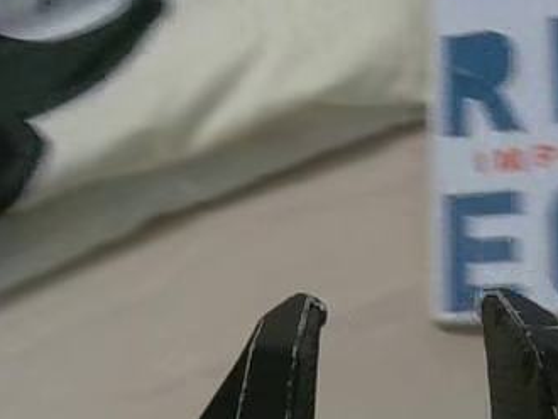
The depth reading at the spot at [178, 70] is 0.234 meters.
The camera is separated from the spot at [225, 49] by 0.236 meters.
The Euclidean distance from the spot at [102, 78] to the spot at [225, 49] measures 0.042 meters.
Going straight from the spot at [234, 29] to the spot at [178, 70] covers 0.024 meters.
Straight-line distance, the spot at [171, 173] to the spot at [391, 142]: 0.078 meters.
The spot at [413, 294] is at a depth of 0.222 meters.
